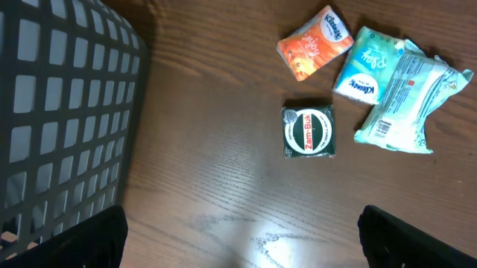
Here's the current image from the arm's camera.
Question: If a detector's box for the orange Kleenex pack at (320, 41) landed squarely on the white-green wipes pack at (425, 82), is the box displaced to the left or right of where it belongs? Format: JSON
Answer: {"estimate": "right"}

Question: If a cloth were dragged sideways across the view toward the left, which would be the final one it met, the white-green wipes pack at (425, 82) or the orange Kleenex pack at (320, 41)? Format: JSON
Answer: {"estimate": "the orange Kleenex pack"}

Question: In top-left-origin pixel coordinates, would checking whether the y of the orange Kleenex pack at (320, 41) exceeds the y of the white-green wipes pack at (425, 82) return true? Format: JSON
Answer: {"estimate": "no"}

